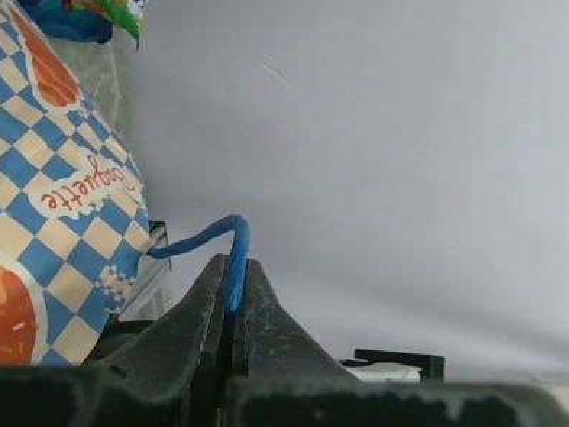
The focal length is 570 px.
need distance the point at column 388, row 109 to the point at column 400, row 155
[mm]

About 70 mm.

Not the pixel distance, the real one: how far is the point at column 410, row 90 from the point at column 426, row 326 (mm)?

About 389 mm.

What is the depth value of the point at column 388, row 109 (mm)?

About 789 mm.

